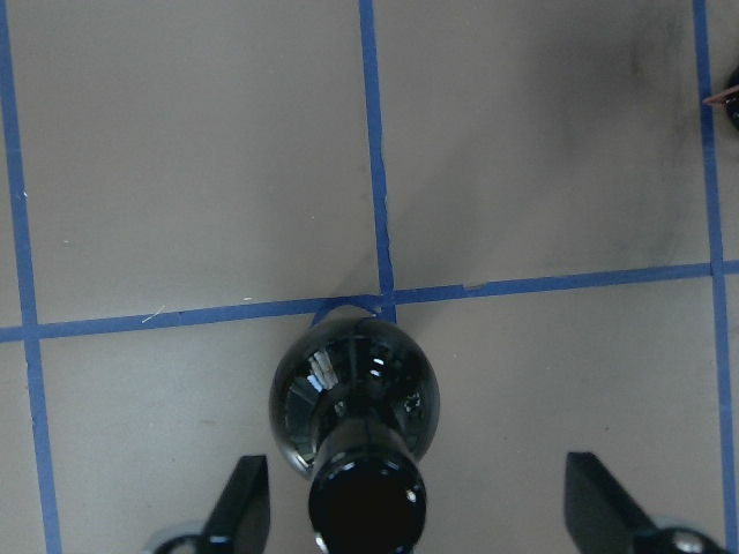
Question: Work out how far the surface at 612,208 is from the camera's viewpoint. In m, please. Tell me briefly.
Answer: The depth of the surface at 612,208 is 0.383 m.

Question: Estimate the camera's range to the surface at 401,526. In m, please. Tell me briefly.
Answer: The surface at 401,526 lies at roughly 0.129 m from the camera.

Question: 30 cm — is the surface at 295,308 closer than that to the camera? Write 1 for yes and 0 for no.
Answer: 0

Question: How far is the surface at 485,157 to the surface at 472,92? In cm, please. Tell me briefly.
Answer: distance from the surface at 485,157 to the surface at 472,92 is roughly 4.6 cm

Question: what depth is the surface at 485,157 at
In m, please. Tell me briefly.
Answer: From the viewpoint of this photo, the surface at 485,157 is 0.375 m away.

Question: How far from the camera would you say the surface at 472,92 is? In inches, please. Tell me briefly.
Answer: The camera is separated from the surface at 472,92 by 14.7 in.

